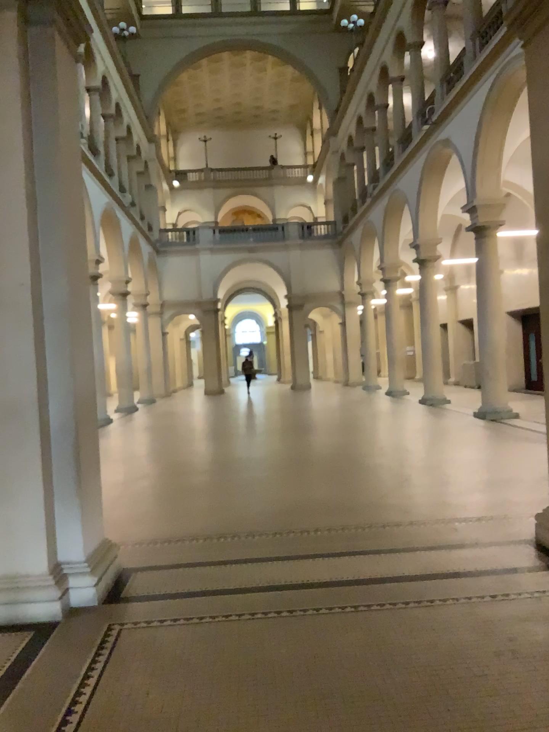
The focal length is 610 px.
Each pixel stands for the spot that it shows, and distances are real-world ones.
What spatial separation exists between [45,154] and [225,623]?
320 centimetres

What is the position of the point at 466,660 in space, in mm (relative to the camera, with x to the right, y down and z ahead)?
(965, 1515, 3068)

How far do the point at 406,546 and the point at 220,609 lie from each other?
1758mm

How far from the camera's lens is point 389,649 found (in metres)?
3.21

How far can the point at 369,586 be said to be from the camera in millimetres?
4082

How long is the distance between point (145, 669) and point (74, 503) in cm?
145

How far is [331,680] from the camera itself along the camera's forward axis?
2932mm

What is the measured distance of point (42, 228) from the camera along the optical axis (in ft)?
13.3

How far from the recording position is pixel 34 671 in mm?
3152

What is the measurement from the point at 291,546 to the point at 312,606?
1194 mm

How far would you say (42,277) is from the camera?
13.3 feet

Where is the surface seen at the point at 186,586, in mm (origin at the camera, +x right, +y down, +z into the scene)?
(-603, 1574, 4227)

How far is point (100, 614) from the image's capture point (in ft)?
12.6

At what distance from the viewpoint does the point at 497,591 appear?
3902mm

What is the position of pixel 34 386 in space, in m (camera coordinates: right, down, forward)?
(-1.57, 0.18, 4.02)

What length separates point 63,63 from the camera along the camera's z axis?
13.9 ft
